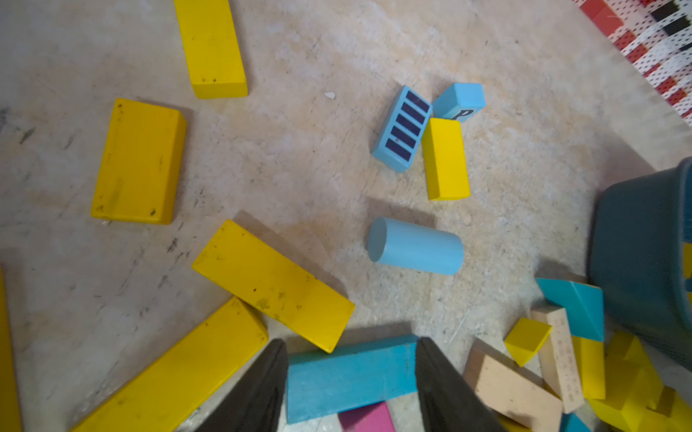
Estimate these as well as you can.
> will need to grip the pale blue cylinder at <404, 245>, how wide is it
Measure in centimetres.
2.7
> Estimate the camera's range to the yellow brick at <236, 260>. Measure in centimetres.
13.2
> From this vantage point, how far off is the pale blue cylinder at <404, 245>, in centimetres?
15.2
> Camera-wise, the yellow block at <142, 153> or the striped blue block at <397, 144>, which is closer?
yellow block
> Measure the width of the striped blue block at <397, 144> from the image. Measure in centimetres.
3.0
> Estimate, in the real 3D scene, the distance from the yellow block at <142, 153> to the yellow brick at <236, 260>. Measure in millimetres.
70
